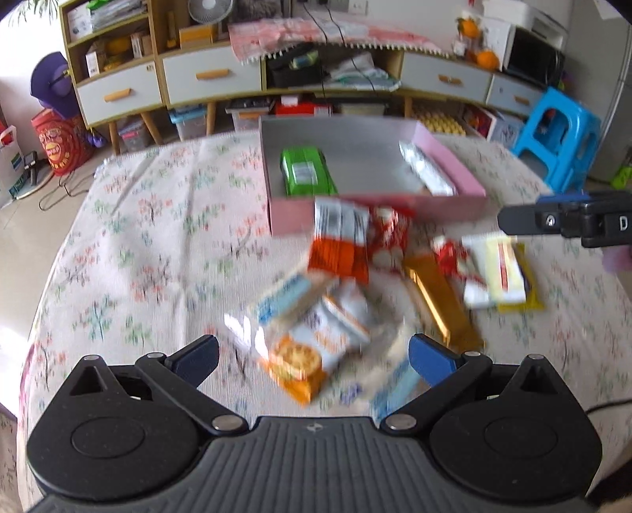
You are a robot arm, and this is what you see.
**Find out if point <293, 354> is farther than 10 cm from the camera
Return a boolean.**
true

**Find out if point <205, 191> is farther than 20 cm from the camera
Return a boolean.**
true

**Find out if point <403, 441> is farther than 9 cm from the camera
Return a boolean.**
false

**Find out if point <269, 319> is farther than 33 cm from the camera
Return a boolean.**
false

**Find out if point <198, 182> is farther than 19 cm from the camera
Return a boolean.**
true

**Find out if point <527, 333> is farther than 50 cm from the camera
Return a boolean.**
false

